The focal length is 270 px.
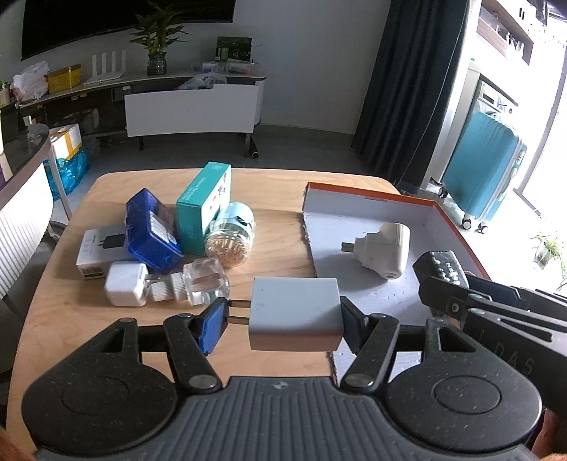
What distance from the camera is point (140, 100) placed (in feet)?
2.824

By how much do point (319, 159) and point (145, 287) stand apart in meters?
1.326

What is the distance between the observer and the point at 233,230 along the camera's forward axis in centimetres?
25.4

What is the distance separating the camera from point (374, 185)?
0.478 meters

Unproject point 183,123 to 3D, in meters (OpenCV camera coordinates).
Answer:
(-0.423, -0.511, 1.000)

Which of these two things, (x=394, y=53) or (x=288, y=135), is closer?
(x=394, y=53)

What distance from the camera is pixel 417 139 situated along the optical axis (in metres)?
1.044

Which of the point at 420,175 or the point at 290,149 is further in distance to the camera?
the point at 290,149

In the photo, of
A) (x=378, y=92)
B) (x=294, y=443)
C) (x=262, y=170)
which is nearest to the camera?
(x=294, y=443)

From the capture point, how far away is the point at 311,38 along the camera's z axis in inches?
44.94

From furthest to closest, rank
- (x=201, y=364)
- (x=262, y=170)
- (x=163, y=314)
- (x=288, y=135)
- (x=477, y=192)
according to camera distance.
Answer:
(x=288, y=135) > (x=477, y=192) > (x=262, y=170) > (x=163, y=314) > (x=201, y=364)

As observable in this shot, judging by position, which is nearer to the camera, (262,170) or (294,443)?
(294,443)

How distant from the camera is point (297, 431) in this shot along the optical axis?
4.4 centimetres

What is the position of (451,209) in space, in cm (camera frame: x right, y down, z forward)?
(97.0, -19.0, 128.7)

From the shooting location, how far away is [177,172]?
0.409 metres

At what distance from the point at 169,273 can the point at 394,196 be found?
32.1 centimetres

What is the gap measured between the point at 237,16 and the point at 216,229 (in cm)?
139.4

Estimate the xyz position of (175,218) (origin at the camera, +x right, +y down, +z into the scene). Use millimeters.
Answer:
(-137, -31, 320)

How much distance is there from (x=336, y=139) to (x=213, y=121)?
880 millimetres

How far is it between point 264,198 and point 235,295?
0.580 feet

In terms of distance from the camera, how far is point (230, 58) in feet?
3.703

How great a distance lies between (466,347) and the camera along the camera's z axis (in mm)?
68

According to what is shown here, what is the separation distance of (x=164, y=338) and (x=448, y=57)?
1.306 metres
